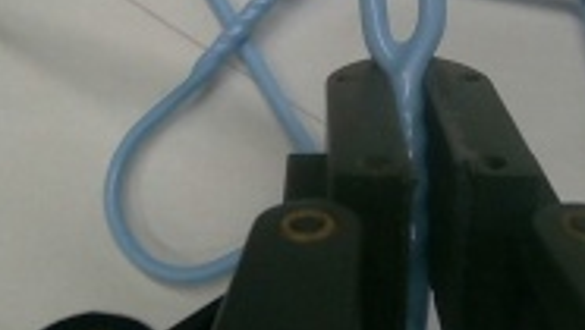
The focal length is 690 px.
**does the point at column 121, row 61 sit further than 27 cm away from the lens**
no

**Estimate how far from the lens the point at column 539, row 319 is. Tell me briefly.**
About 7.2 cm from the camera.

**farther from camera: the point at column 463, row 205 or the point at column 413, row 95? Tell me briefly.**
The point at column 413, row 95.

